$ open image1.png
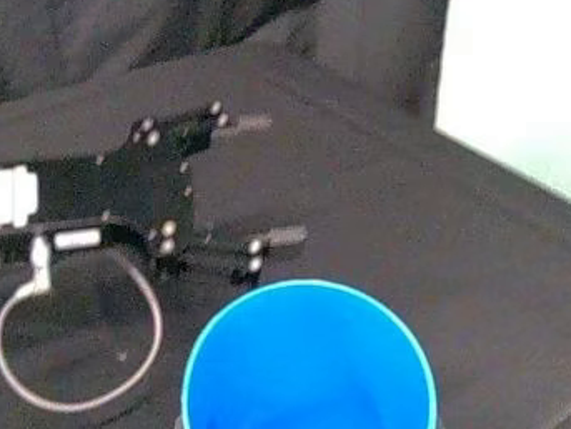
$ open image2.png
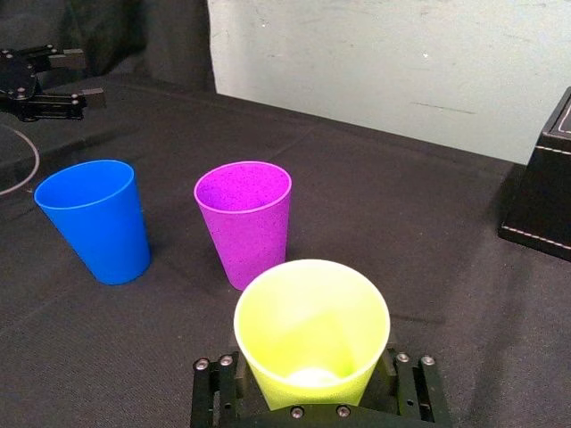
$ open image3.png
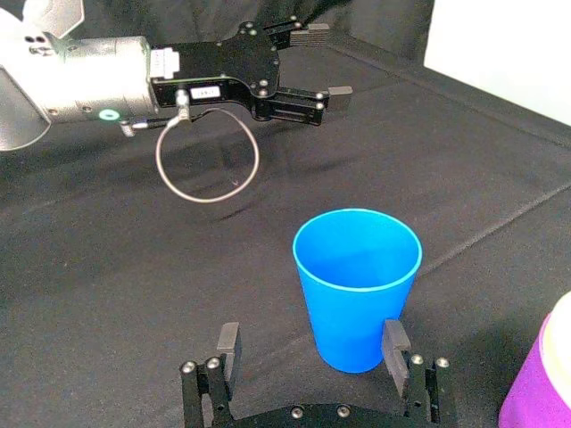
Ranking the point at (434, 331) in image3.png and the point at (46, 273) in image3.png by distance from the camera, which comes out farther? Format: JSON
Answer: {"estimate": "point at (46, 273) in image3.png"}
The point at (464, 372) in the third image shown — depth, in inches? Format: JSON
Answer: {"estimate_in": 8.2}
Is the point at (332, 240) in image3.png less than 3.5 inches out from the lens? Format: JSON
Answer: {"estimate": false}
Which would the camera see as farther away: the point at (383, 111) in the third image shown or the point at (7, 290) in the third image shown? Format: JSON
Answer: {"estimate": "point at (383, 111) in the third image shown"}
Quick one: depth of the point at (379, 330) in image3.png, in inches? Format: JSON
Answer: {"estimate_in": 7.2}
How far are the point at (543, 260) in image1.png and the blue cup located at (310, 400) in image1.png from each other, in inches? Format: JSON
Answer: {"estimate_in": 12.8}
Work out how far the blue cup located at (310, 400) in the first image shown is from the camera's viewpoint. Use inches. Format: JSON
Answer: {"estimate_in": 7.5}
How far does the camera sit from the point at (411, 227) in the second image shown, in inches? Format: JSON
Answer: {"estimate_in": 12.5}
